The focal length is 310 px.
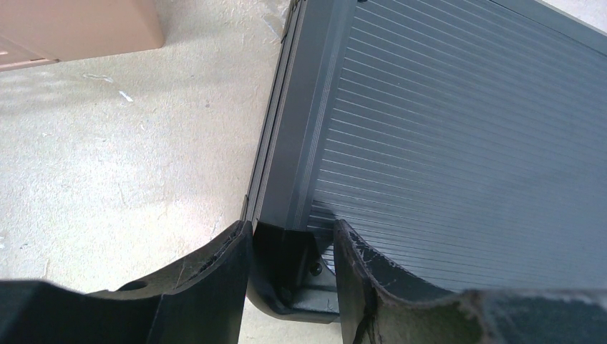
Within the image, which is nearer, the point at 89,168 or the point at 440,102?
the point at 440,102

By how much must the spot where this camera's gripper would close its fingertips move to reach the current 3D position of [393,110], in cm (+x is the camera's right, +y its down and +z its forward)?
(5.1, -5.8, 0.9)

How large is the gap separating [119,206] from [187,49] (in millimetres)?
119

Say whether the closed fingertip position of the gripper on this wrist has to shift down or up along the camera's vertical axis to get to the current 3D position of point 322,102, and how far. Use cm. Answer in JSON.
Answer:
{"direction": "up", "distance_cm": 5.9}

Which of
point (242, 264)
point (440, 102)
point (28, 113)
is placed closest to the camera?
point (242, 264)

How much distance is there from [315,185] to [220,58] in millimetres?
135

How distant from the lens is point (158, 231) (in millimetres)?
220

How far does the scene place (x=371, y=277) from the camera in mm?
79

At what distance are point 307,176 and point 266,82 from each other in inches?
4.56

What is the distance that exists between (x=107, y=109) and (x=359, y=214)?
0.181 metres

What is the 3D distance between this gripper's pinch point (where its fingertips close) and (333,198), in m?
0.024

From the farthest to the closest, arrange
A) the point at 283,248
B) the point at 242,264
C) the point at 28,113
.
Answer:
the point at 28,113, the point at 283,248, the point at 242,264

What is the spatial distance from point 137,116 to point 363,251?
186mm

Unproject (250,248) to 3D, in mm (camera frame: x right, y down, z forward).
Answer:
(-26, 32, 136)

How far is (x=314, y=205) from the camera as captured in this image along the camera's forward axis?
147 millimetres

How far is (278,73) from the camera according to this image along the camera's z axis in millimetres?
201

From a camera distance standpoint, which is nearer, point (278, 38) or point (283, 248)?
point (283, 248)

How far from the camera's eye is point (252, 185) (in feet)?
0.707

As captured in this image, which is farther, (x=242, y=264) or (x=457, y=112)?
(x=457, y=112)

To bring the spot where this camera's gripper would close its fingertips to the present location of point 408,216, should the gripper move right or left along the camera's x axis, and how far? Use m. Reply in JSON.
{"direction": "right", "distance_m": 0.061}

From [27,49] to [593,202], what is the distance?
359 millimetres

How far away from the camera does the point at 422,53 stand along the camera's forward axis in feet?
0.526

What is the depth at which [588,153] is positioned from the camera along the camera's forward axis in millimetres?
199

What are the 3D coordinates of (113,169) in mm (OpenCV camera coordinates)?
(-133, -4, 209)

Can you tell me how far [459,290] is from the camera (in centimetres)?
17.5

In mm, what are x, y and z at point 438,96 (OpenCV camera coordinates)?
(70, -42, 165)

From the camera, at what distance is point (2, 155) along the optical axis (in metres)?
0.191
